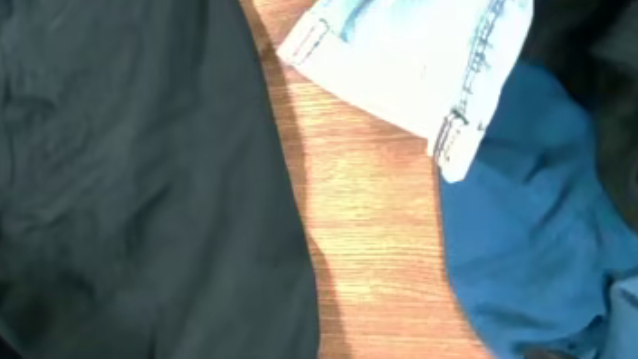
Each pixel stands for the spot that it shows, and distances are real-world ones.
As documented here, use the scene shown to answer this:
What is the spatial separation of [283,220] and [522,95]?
0.566ft

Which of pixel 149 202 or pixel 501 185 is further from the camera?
pixel 149 202

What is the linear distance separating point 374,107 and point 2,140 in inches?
12.33

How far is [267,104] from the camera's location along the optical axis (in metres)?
0.412

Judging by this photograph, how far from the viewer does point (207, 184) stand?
0.426m

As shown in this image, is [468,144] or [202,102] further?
[202,102]

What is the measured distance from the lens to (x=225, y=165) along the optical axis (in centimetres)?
42.2

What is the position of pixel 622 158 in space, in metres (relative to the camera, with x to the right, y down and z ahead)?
(0.148, -0.011, 0.307)

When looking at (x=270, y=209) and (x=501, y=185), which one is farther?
(x=270, y=209)

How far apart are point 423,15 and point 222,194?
183 millimetres

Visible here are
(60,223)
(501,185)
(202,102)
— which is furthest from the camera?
(60,223)

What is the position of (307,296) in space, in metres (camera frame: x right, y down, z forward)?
(-0.009, 0.080, 0.408)

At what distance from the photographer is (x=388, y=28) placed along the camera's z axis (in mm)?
379

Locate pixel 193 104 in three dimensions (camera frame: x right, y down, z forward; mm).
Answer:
(-94, -56, 426)

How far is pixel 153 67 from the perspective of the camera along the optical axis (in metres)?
0.432

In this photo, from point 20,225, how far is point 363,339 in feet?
0.956

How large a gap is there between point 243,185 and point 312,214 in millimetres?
54

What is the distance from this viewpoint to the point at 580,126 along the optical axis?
1.094ft

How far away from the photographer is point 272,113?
1.353 feet

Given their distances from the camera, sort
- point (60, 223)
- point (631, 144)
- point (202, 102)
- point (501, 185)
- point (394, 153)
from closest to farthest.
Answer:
point (631, 144)
point (501, 185)
point (394, 153)
point (202, 102)
point (60, 223)

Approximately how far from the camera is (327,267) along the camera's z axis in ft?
1.334

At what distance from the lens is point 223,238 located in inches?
16.68

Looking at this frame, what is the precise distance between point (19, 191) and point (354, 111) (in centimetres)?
28.8
